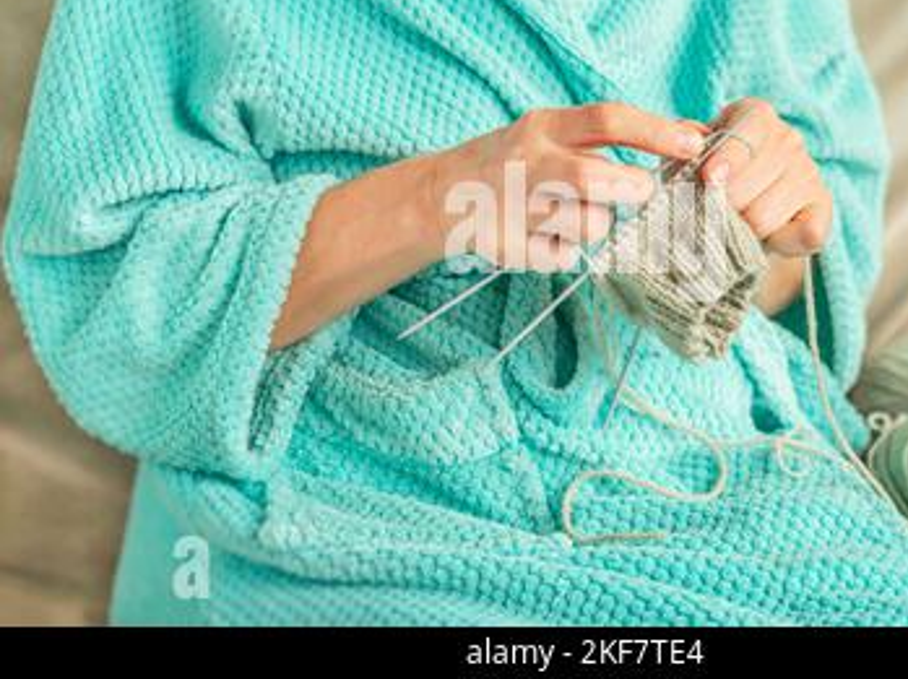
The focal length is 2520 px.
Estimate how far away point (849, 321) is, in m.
1.34
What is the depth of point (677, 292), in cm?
115.1
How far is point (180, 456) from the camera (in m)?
1.21
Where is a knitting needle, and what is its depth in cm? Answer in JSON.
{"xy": [623, 378], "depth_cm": 120.4}
